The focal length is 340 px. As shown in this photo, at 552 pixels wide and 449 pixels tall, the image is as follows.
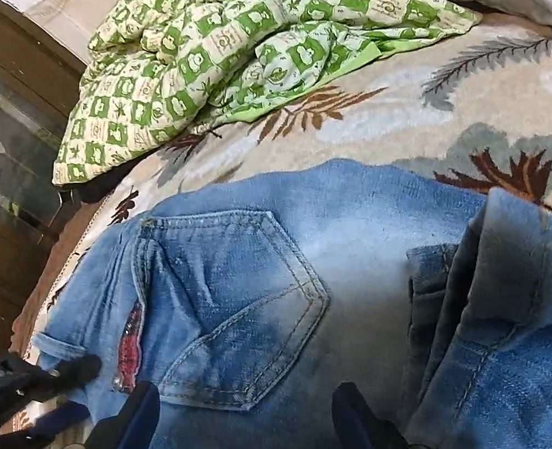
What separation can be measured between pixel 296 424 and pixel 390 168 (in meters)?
0.130

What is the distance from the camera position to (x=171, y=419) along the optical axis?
131 mm

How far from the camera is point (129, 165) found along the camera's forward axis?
1.637 ft

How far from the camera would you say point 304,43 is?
35.5 centimetres

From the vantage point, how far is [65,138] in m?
0.505

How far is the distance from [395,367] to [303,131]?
0.772ft

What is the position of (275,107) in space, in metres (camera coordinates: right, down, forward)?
(0.002, -0.129, 0.353)

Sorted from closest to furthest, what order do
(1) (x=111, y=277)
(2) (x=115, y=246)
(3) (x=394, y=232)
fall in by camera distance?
(3) (x=394, y=232)
(1) (x=111, y=277)
(2) (x=115, y=246)

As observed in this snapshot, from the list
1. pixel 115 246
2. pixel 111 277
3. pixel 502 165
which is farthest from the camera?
pixel 115 246

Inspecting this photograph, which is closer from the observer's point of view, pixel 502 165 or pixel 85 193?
pixel 502 165

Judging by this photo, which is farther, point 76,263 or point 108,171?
point 108,171

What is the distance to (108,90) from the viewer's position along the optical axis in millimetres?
460

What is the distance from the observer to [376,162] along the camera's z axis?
0.771 feet

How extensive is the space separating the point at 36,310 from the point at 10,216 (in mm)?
507

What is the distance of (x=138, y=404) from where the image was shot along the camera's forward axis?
86mm

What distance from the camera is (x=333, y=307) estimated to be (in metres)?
0.142

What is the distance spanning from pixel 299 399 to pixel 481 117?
230 mm

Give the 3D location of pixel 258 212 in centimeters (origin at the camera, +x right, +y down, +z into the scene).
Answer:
(-1.0, -0.7, 18.2)

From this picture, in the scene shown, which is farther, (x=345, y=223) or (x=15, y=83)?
(x=15, y=83)

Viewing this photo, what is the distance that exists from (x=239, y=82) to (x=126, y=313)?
327mm

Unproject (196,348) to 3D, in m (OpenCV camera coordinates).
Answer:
(-0.037, 0.058, 0.148)

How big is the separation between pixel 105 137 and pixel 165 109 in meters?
0.132

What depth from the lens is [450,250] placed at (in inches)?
4.23
